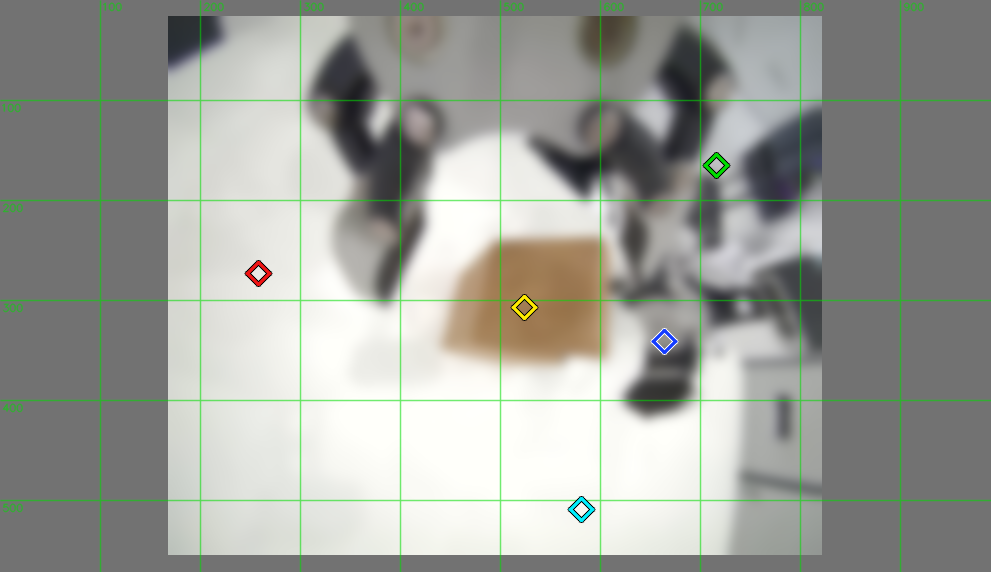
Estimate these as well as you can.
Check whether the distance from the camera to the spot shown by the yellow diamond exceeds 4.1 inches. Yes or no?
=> yes
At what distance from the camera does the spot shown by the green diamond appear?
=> I'd estimate 14.6 inches.
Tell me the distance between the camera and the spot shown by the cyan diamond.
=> Roughly 10.4 inches from the viewpoint.
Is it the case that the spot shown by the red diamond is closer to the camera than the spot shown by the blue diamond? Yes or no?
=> yes
